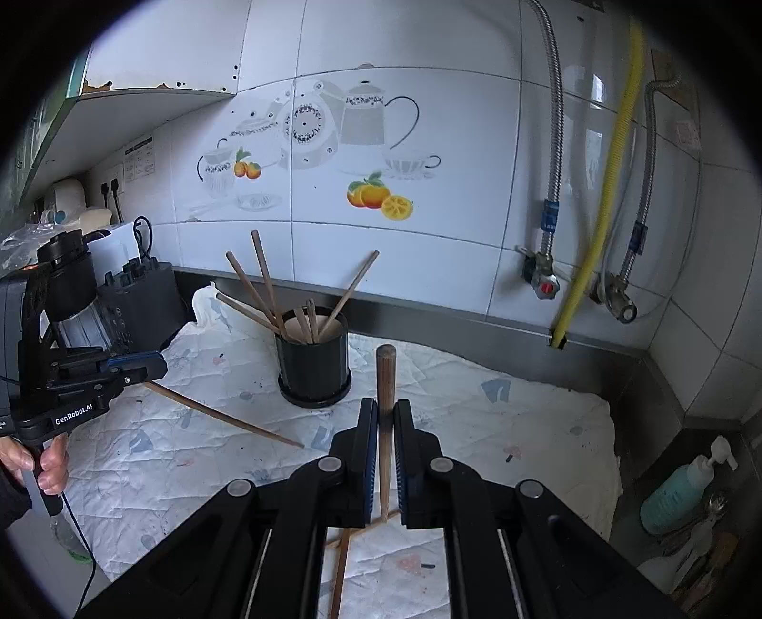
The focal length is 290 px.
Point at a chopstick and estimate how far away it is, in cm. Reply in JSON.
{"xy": [376, 252], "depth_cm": 38.2}
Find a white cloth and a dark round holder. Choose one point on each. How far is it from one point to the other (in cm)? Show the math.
White cloth: at (146, 463), depth: about 24.0 cm
Dark round holder: at (315, 377), depth: about 34.2 cm
Offset across the image: about 23.1 cm
Depth offset = 34.2 - 24.0 = 10.2 cm
Total distance = sqrt(offset across the image^2 + depth offset^2) = sqrt(23.1^2 + 10.2^2) = 25.3 cm
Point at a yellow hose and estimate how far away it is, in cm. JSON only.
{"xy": [572, 299], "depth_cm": 32.8}
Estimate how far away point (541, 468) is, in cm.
28.0
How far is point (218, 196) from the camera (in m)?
0.407
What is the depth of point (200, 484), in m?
0.240
